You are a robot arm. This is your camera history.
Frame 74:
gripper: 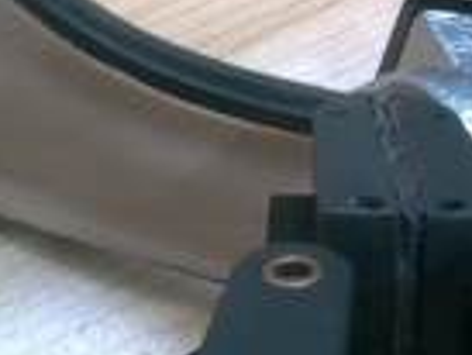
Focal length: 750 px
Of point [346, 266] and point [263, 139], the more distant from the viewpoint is point [263, 139].
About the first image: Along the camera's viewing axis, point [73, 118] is 5.4 inches out.
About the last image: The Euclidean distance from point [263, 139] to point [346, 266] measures 1.8 inches.
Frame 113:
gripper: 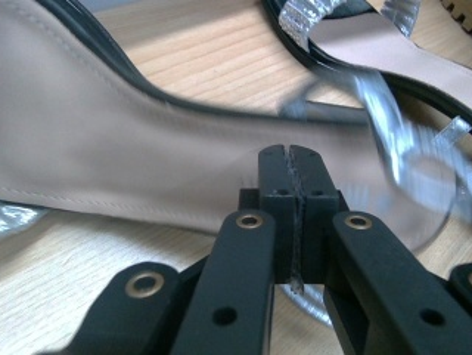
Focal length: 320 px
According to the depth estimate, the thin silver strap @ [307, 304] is 5.6 inches from the camera.
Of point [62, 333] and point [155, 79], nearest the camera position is point [62, 333].
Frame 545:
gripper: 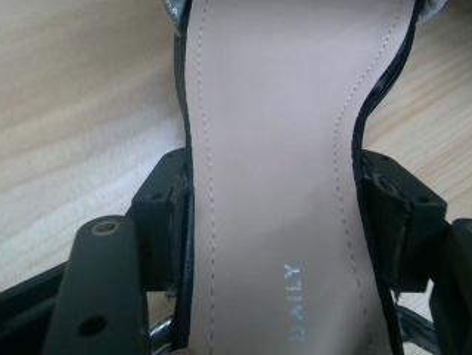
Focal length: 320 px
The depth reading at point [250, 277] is 3.1 inches.
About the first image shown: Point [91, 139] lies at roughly 5.4 inches from the camera.
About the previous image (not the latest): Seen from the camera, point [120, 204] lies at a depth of 5.7 inches.
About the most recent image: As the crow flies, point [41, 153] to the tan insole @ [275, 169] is 4.2 inches.
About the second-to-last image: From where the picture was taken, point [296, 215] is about 3.3 inches away.
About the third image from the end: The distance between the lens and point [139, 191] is 5.5 inches.
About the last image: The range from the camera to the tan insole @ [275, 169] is 3.4 inches.
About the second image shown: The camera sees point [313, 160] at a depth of 4.2 inches.
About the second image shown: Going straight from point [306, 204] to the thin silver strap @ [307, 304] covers 3.1 inches.
